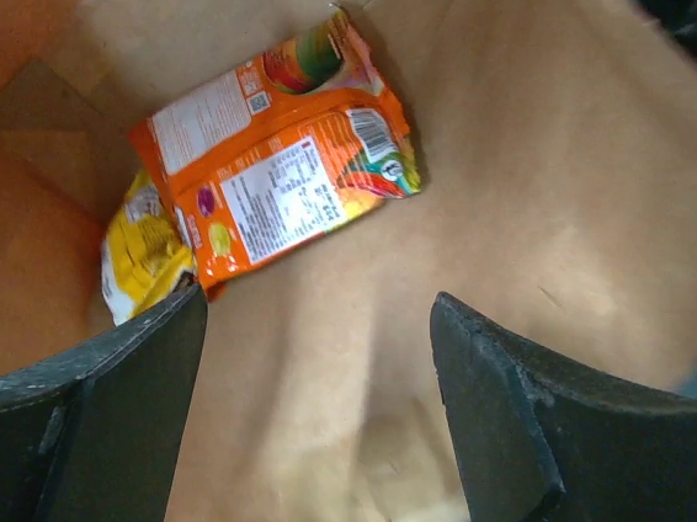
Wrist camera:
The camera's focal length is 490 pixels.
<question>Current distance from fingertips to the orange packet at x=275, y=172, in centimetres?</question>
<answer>13.1</answer>
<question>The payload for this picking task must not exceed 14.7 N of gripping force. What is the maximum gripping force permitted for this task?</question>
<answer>14.7 N</answer>
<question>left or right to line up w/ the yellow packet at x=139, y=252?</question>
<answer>left</answer>
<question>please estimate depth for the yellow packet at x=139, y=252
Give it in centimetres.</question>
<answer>27.8</answer>
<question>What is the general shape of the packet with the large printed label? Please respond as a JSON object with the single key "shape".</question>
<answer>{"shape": "rectangular"}</answer>
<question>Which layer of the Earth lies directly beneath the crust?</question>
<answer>The mantle</answer>
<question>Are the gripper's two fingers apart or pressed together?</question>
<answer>The two fingers are apart.</answer>
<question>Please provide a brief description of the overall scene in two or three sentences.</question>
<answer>Two brightly coloured packets, one orange and one yellow, lie close together on a brown, cardboard-like surface. Two dark gripper fingers extend into the view from the lower left and lower right. Much of the remaining surface is empty.</answer>
